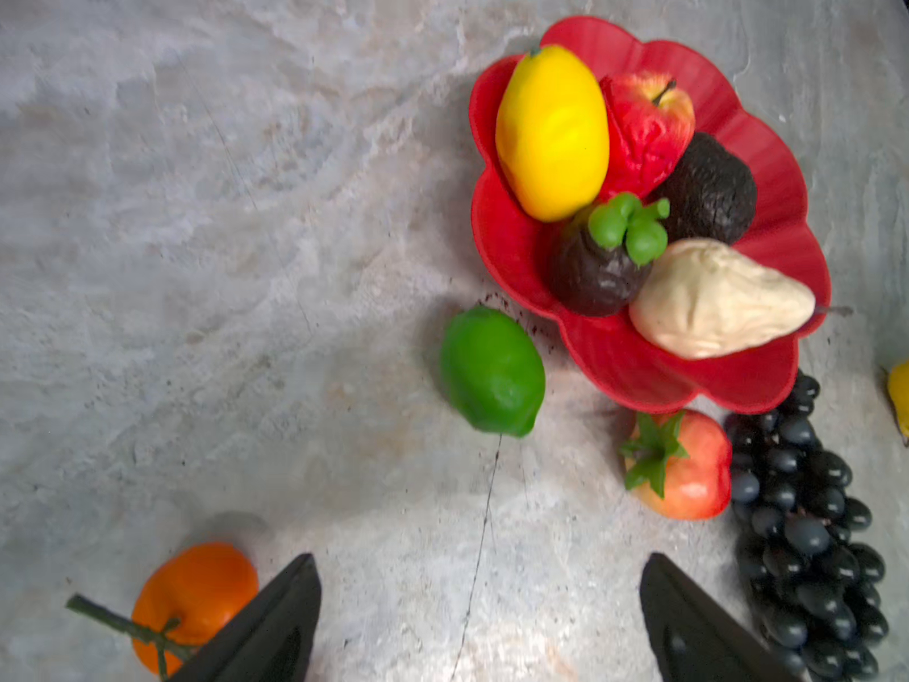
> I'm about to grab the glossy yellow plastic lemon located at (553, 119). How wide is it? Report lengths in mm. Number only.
60
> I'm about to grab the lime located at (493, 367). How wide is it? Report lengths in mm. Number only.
52
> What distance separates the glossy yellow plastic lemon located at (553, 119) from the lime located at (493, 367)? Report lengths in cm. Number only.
12
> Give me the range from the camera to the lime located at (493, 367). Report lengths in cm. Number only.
18
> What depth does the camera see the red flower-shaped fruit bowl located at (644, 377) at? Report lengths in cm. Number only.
22
